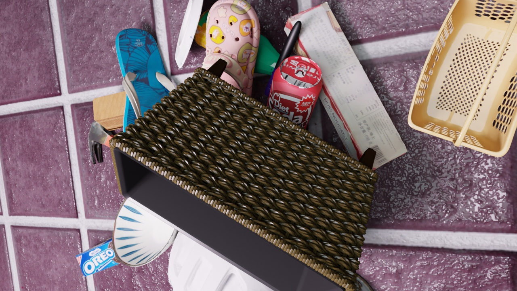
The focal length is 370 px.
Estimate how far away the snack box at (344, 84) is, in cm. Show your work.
Endpoints: (301, 11), (385, 164)
Real span: about 27.8 cm
Span in pixels = sqrt((385 - 301)^2 + (164 - 11)^2) = 175 px
Distance = focal length * real span / span in pixels = 370 * 27.8 / 175 = 58.8 cm
